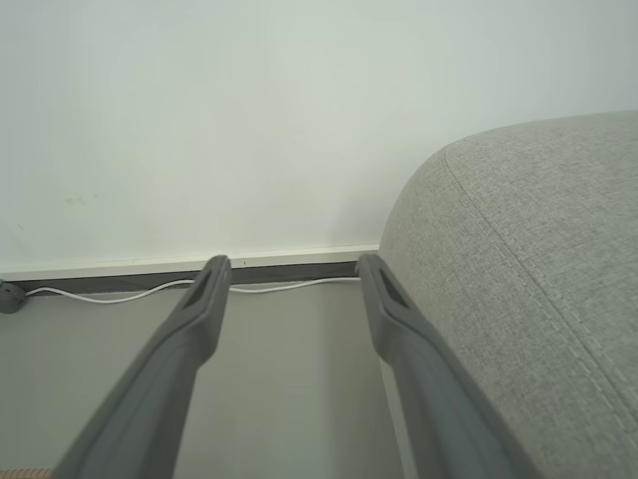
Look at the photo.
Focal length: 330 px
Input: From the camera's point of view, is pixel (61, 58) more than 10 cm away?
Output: Yes.
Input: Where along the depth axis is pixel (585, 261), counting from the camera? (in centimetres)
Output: 15.2 cm.
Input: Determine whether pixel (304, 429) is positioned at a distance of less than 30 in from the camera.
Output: Yes.
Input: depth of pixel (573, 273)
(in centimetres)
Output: 15.1 cm.
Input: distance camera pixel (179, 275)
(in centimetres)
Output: 55.0 cm.
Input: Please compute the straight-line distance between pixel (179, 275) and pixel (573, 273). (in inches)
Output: 21.0 in.
